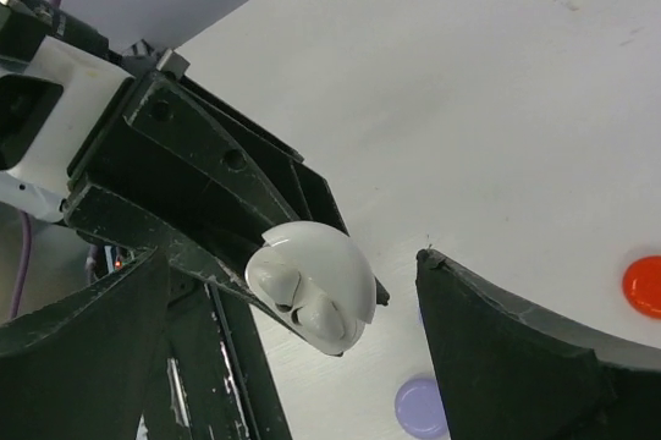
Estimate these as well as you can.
- Along the direction of approach, how far does the red disc @ x=655, y=282 lie ahead of the tips?
- 3.9 inches.
- How far is the red disc @ x=655, y=282 displaced sideways from the gripper fingers?
- Right: 10.8 inches.
